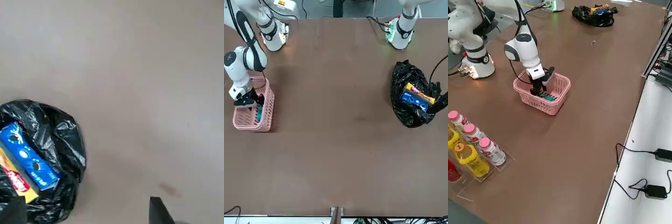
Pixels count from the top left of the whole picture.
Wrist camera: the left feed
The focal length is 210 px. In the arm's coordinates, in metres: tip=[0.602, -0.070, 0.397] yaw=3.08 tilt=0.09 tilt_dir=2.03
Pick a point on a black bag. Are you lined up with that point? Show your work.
Black bag: pixel (56, 129)
Spot straight below the gripper: (92, 120)
Error right in the image: about -0.085 m
Error up in the image: about -0.015 m
Image right, in the arm's axes = (cos(yaw), sin(yaw)) = (cos(3.08), sin(3.08)) = (-0.998, 0.062)
Image up, in the arm's axes = (-sin(yaw), cos(yaw)) = (-0.062, -0.998)
Move = error right * image right + error up * image up = -0.085 * (-0.998, 0.062) + (-0.015) * (-0.062, -0.998) = (0.086, 0.010) m
Target = tip + move = (0.602, -0.070) + (0.086, 0.010) = (0.688, -0.060) m
Distance to move = sqrt(0.086^2 + 0.010^2) = 0.087 m
Lined up (within 0.02 m)? 0.087 >= 0.02, so no
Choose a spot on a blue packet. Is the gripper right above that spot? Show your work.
Blue packet: pixel (29, 155)
Spot straight below the gripper: (92, 120)
Error right in the image: about -0.153 m
Error up in the image: about -0.076 m
Image right, in the arm's axes = (cos(yaw), sin(yaw)) = (cos(3.08), sin(3.08)) = (-0.998, 0.062)
Image up, in the arm's axes = (-sin(yaw), cos(yaw)) = (-0.062, -0.998)
Move = error right * image right + error up * image up = -0.153 * (-0.998, 0.062) + (-0.076) * (-0.062, -0.998) = (0.157, 0.066) m
Target = tip + move = (0.602, -0.070) + (0.157, 0.066) = (0.759, -0.004) m
Distance to move = sqrt(0.157^2 + 0.066^2) = 0.170 m
Lined up (within 0.02 m)? 0.170 >= 0.02, so no
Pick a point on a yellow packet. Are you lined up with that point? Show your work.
Yellow packet: pixel (7, 165)
Spot straight below the gripper: (92, 120)
Error right in the image: about -0.193 m
Error up in the image: about -0.086 m
Image right, in the arm's axes = (cos(yaw), sin(yaw)) = (cos(3.08), sin(3.08)) = (-0.998, 0.062)
Image up, in the arm's axes = (-sin(yaw), cos(yaw)) = (-0.062, -0.998)
Move = error right * image right + error up * image up = -0.193 * (-0.998, 0.062) + (-0.086) * (-0.062, -0.998) = (0.198, 0.074) m
Target = tip + move = (0.602, -0.070) + (0.198, 0.074) = (0.800, 0.004) m
Distance to move = sqrt(0.198^2 + 0.074^2) = 0.211 m
Lined up (within 0.02 m)? 0.211 >= 0.02, so no
